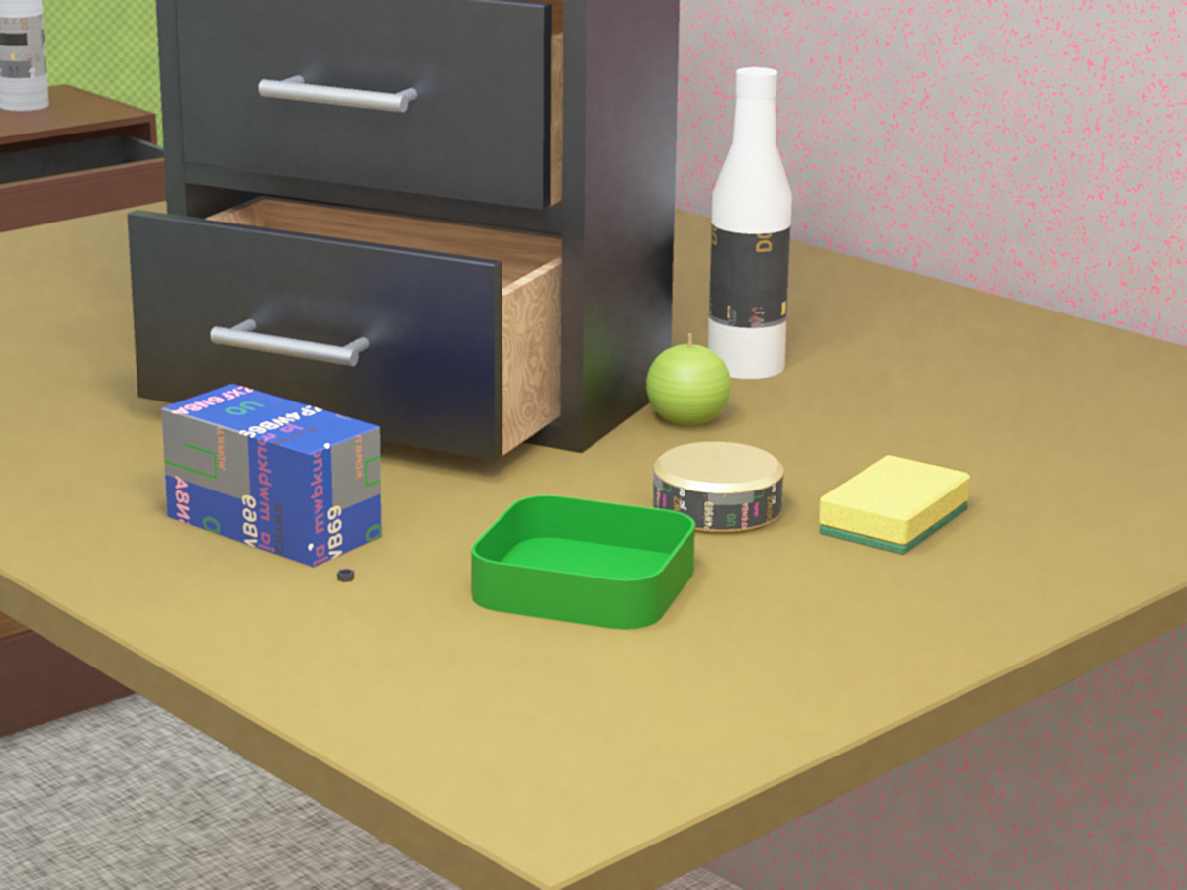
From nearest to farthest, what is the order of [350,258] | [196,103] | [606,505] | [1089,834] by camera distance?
[606,505], [350,258], [196,103], [1089,834]

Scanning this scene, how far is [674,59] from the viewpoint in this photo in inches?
65.69

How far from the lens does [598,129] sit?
5.144 feet

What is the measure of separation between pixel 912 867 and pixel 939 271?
0.599 meters

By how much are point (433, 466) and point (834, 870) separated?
0.921 metres

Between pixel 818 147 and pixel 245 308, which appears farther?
pixel 818 147

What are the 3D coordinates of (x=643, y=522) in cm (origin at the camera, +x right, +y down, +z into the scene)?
(3.1, 4.9, 145.4)

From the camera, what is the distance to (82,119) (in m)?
2.832

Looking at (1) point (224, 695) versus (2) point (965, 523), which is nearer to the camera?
(1) point (224, 695)

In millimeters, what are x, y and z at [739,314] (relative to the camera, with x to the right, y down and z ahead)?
(111, -99, 1770)

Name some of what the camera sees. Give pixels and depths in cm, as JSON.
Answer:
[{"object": "can", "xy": [719, 486], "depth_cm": 148.1}, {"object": "box", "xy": [273, 474], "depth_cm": 143.4}]

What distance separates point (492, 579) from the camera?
4.503ft

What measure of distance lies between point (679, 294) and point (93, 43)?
134.02 inches

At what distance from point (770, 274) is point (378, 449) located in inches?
16.70

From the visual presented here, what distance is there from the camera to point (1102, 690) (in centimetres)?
203.9

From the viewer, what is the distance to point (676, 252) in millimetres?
2117

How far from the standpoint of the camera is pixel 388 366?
5.161ft

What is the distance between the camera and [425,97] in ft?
5.179
